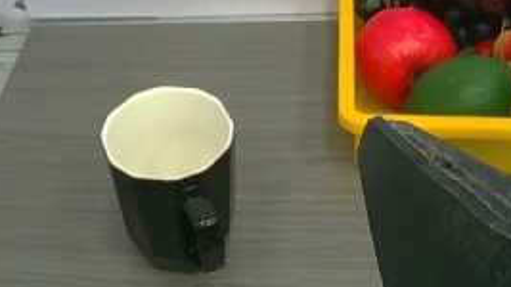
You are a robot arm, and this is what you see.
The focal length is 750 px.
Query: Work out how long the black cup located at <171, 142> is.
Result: 12.1 cm
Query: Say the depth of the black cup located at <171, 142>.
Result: 51.1 cm
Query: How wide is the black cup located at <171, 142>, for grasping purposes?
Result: 7.3 cm
